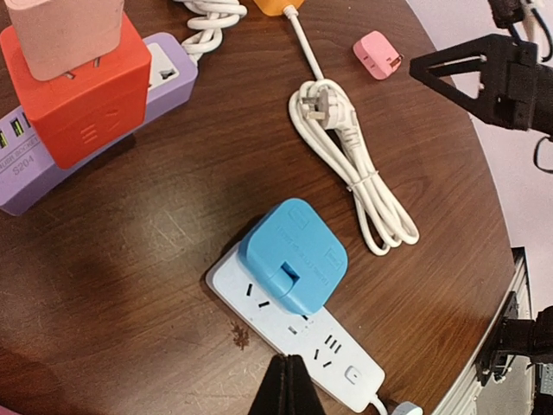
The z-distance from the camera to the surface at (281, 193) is 22.7 centimetres.
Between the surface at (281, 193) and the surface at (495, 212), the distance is 44.3 centimetres.
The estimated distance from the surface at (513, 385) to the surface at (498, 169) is 47.9 centimetres.
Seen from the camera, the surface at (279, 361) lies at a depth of 8.5 centimetres.
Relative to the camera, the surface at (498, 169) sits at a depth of 45.0 centimetres.
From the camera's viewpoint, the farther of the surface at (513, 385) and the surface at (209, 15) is the surface at (513, 385).
